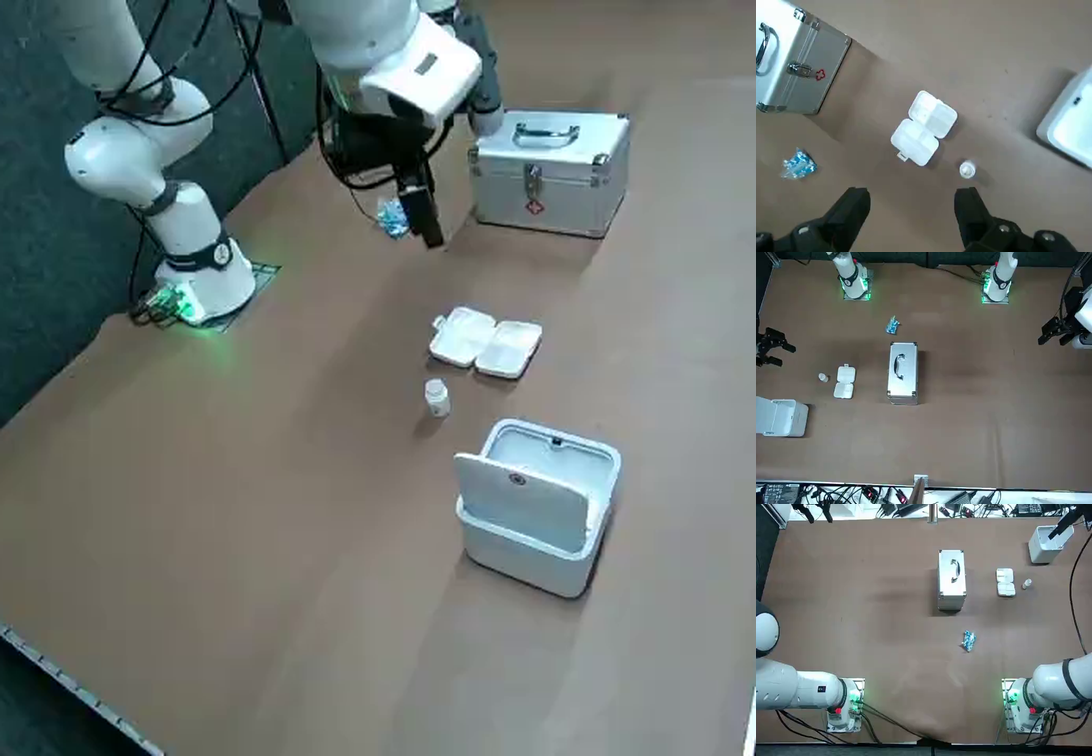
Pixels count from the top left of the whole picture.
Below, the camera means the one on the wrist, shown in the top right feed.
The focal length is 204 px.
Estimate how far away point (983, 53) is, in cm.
45.2
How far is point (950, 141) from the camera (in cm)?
48.0
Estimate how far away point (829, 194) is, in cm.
60.0
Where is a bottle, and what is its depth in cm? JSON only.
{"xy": [967, 168], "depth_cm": 42.7}
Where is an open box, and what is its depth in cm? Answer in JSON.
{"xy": [924, 129], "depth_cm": 48.5}
